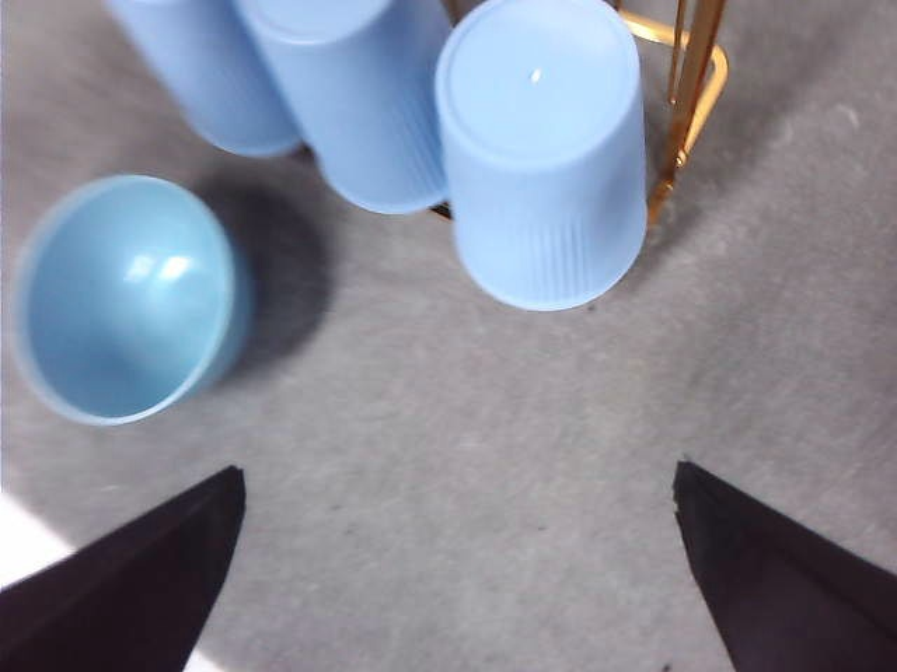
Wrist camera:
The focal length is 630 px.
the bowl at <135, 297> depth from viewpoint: 352 millimetres.
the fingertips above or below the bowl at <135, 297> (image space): Below.
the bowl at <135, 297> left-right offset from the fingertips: Left: 180 millimetres.
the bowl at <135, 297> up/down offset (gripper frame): Down: 36 millimetres.
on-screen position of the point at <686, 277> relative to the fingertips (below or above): Above.
